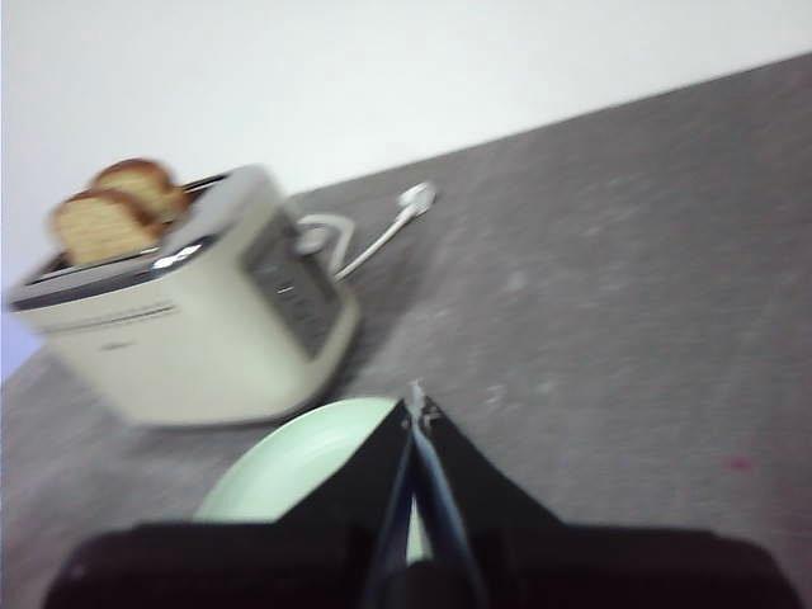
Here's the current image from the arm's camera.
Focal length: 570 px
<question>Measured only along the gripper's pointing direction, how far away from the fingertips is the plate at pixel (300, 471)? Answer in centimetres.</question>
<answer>Around 23.7 centimetres forward.</answer>
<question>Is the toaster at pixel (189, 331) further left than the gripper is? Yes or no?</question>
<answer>Yes.</answer>
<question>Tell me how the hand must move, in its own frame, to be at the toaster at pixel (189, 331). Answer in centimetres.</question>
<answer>It's 16.4 centimetres left, 9.8 centimetres down and 26.6 centimetres forward in the gripper's frame.</answer>
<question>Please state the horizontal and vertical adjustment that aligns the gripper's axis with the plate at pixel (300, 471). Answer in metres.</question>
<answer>To line the gripper up with the plate at pixel (300, 471) in its own frame, it should move 0.086 metres left and 0.199 metres down.</answer>
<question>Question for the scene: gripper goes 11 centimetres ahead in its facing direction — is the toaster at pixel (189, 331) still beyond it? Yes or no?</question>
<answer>Yes.</answer>
